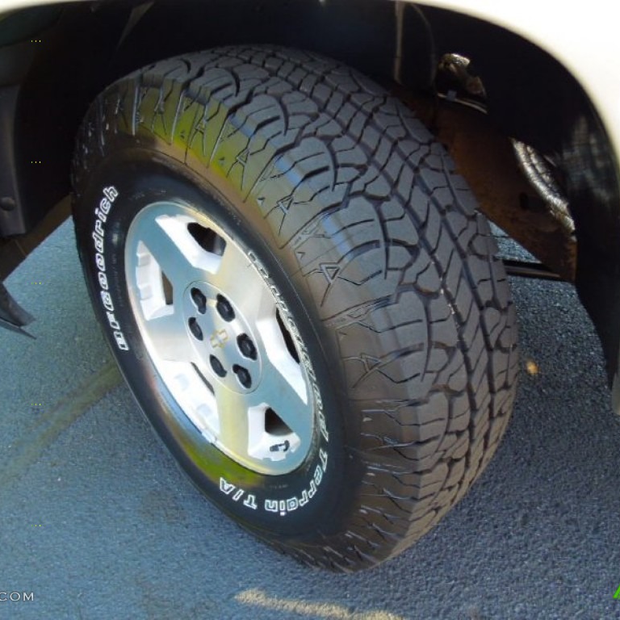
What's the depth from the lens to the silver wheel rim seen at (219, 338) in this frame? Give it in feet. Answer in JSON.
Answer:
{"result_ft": 5.9}
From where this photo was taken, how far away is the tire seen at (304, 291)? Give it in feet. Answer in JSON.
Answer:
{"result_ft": 4.9}
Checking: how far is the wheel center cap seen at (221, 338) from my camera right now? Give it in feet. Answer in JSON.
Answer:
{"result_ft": 5.9}
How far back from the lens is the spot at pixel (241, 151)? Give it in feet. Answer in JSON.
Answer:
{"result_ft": 5.0}
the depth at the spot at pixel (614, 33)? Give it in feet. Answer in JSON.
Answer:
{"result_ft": 4.2}
